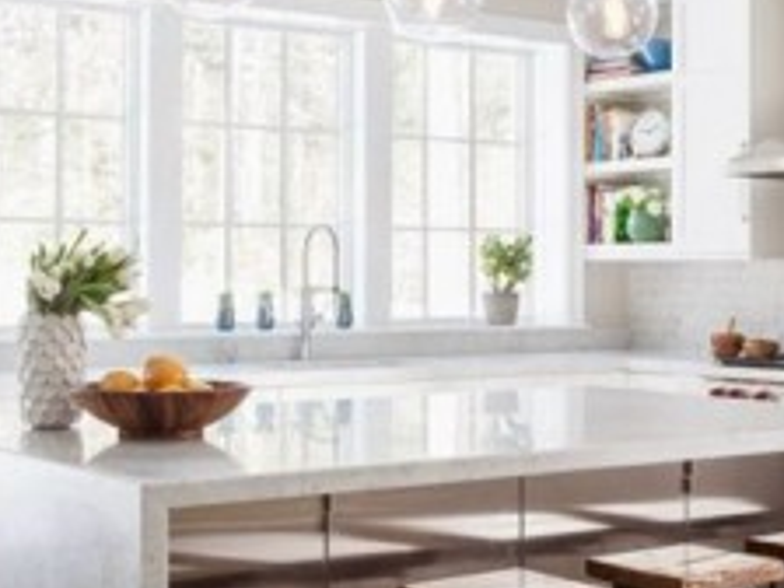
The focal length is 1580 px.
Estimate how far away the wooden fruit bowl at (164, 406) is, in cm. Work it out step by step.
Edges: (78, 398), (248, 396)
True span ≈ 34.8 cm
Span in pixels = sqrt((248 - 78)^2 + (398 - 396)^2) = 170 px
Depth = focal length * true span / span in pixels = 1580 * 34.8 / 170 = 323.4 cm
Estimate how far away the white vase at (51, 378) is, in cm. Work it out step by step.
Edges: (54, 314), (51, 431)
True span ≈ 25.6 cm
Span in pixels = sqrt((54 - 51)^2 + (431 - 314)^2) = 117 px
Depth = focal length * true span / span in pixels = 1580 * 25.6 / 117 = 345.7 cm
